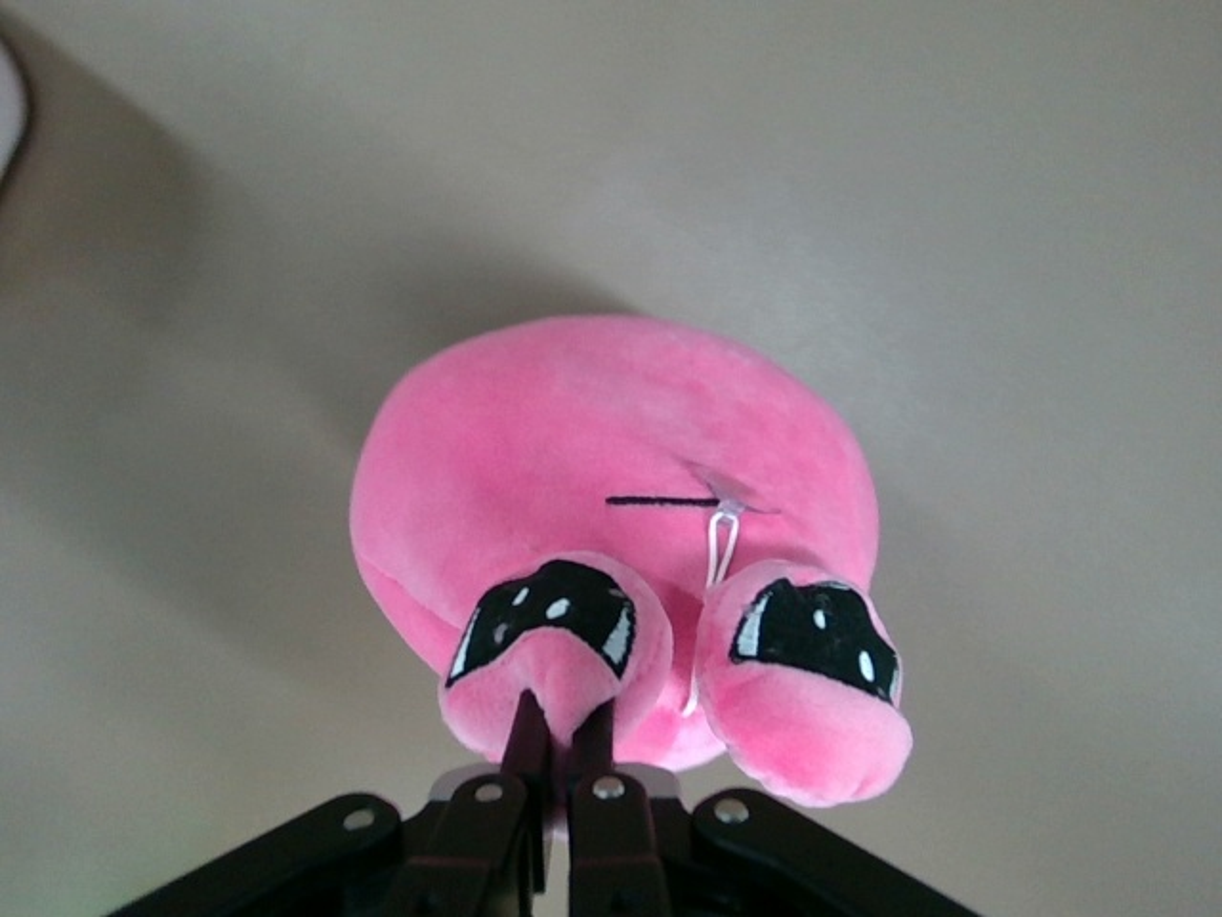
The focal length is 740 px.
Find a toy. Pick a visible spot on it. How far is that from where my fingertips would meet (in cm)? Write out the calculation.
Where the fingertips would meet: pixel (566, 730), depth ≈ 16.4 cm
Toy: pixel (608, 507), depth ≈ 20.5 cm
Ahead = object depth − fingertip depth = 20.5 − 16.4 = 4.1 cm
Right of the fingertips ≈ 0.9 cm
Down from the fingertips ≈ -4.7 cm
Distance = √(ahead² + right² + down²) = √(4.1² + 0.9² + (-4.7)²) = 6.3 cm
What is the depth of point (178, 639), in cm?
49.4
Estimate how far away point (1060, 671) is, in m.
0.476
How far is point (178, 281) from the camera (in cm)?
44.0
